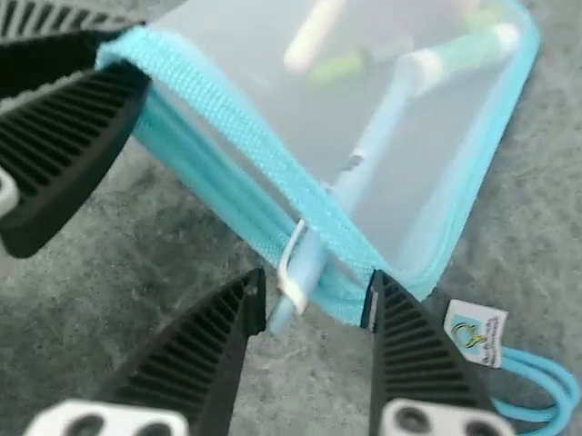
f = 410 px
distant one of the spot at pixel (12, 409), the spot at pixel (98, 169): The spot at pixel (12, 409)
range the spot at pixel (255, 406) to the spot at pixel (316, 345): 1.6 in
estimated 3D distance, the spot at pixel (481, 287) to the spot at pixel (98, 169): 7.6 in
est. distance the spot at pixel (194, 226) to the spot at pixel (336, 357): 3.8 in
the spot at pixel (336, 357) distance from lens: 8.1 in
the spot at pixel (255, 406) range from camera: 7.8 in
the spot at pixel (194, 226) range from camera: 8.2 in
